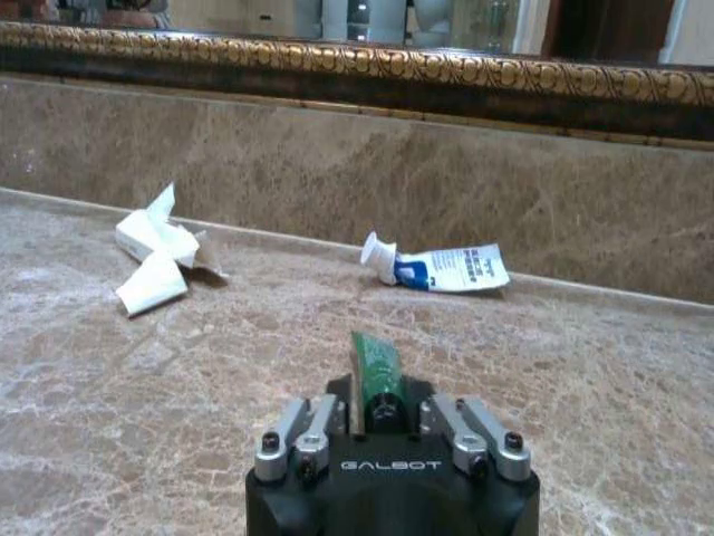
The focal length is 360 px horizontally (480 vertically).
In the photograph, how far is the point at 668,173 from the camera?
0.367m

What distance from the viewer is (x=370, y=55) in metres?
0.398

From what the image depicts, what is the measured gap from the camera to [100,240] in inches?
16.61

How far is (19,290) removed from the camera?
31.5 cm

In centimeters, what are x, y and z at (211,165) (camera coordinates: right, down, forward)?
(-19.6, -10.9, 47.7)

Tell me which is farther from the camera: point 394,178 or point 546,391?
point 394,178

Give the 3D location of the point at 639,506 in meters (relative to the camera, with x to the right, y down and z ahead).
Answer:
(0.147, 0.091, 0.190)

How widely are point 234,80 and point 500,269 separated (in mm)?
355

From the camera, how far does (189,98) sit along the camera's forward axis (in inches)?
18.38

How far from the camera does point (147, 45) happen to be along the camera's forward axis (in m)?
0.451

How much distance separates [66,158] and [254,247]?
339 mm

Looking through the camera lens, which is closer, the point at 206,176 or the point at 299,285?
the point at 299,285

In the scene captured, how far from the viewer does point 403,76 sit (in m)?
0.397

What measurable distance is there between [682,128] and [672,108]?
0.069 ft

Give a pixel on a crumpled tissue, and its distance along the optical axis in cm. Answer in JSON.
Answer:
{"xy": [156, 251], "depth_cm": 34.2}

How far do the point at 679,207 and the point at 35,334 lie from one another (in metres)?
0.586

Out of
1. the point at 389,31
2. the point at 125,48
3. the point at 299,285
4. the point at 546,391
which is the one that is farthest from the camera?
the point at 389,31

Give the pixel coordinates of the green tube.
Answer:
(376, 366)

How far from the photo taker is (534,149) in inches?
15.36

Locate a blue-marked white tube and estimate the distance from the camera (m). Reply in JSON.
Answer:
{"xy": [438, 269], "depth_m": 0.383}
